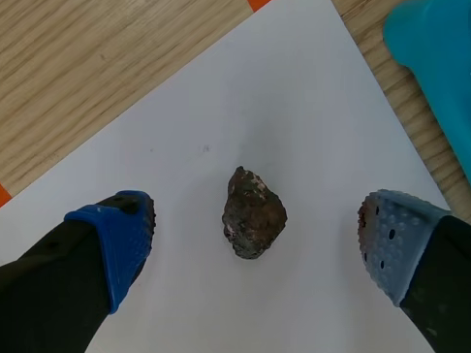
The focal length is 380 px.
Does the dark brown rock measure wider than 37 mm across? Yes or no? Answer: No.
